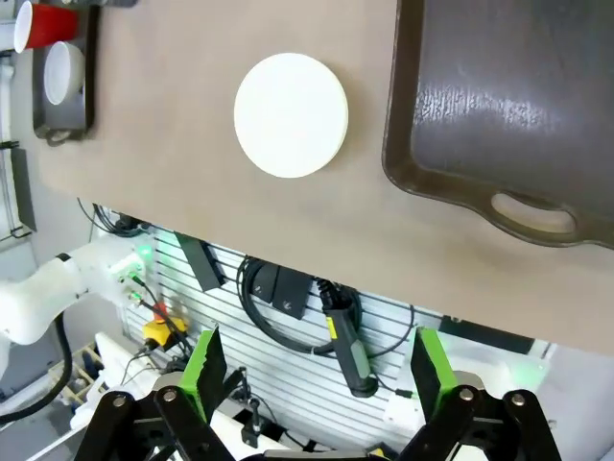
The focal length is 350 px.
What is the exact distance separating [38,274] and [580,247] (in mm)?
886

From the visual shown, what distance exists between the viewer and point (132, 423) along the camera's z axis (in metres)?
0.087

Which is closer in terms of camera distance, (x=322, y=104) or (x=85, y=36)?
(x=322, y=104)

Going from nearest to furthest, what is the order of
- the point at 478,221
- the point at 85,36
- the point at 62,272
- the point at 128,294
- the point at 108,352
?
the point at 478,221 < the point at 85,36 < the point at 62,272 < the point at 128,294 < the point at 108,352

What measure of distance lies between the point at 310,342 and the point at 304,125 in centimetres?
44.8

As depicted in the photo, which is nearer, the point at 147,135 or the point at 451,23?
the point at 451,23

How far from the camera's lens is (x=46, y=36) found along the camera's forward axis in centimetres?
38.7

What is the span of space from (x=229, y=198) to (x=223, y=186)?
1.7cm

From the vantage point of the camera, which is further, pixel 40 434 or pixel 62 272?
pixel 40 434

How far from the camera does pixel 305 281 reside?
22.30 inches

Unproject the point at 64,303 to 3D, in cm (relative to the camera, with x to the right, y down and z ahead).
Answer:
(-52.4, 13.9, 60.1)

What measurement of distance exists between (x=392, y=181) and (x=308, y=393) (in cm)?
55.0

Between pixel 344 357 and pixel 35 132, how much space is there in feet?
2.571

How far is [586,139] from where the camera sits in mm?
223

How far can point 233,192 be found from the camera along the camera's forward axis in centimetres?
40.9

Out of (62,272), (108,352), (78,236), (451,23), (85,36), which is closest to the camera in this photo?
(451,23)

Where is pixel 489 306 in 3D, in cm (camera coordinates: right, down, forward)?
(18.0, 6.9, 31.8)

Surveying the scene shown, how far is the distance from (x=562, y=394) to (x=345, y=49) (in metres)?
1.583

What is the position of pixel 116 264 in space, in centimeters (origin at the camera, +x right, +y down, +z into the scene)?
(-44.8, 6.0, 71.2)

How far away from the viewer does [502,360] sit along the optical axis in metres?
0.455

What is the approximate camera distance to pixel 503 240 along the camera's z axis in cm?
29.2

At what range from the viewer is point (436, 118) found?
281mm

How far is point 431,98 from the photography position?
27.6cm
